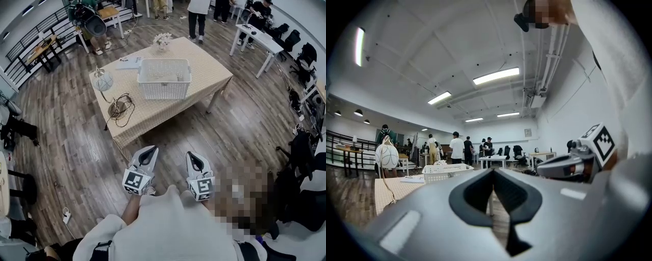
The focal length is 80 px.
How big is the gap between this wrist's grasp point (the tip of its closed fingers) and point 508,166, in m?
4.250

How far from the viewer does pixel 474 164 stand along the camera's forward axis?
4333mm

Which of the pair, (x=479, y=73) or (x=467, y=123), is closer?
(x=479, y=73)

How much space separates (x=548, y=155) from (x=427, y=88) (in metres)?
6.358

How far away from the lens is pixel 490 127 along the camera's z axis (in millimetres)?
5380

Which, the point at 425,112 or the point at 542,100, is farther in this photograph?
the point at 425,112

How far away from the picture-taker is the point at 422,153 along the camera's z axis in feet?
9.695

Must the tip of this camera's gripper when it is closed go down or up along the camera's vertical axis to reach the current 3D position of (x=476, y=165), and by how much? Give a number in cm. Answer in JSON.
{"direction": "down", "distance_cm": 192.8}

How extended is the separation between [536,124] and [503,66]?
4.105m

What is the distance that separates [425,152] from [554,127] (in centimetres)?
608.6

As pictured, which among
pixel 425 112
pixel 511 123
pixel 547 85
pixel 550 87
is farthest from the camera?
pixel 511 123

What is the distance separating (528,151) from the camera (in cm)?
457.3

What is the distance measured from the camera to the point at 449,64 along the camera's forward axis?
72.13 inches

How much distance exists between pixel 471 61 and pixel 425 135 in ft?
21.763

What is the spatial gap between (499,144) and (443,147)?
13.857 feet

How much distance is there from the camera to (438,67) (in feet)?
6.025

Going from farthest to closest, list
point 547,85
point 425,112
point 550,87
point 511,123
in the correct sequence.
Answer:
point 511,123 → point 425,112 → point 550,87 → point 547,85

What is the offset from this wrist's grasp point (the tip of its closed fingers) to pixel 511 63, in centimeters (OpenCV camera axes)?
(67.8, -218.4, 183.1)

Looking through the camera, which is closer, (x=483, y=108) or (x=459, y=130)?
(x=483, y=108)

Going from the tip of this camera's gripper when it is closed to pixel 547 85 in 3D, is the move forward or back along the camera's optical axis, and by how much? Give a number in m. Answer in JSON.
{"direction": "forward", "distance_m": 1.616}

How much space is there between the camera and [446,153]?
17.443 ft

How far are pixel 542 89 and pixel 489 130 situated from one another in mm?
3966

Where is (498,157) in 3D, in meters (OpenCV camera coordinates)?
(0.243, 0.905, 2.448)

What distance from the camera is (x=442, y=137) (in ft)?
17.599

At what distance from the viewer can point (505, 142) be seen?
503.0 cm

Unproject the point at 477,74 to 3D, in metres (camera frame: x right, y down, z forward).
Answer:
(-0.463, -1.985, 2.368)

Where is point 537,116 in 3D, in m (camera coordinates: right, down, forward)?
(2.968, -0.857, 4.437)
